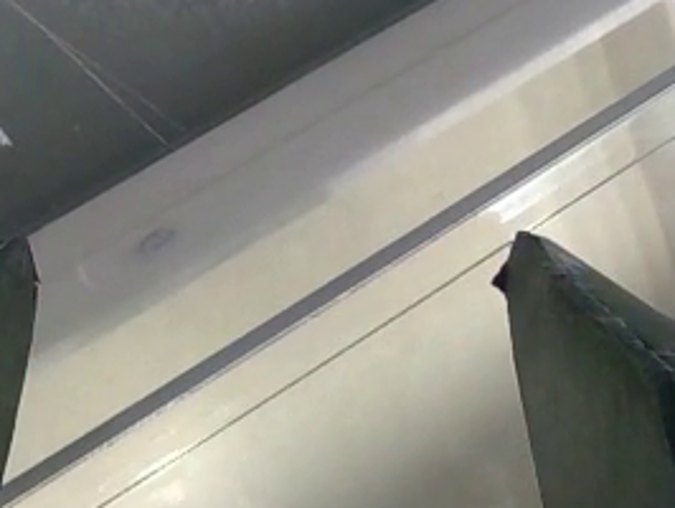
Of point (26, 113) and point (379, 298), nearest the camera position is point (26, 113).
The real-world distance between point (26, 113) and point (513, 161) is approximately 5 inches.
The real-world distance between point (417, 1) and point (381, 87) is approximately 1 inch.
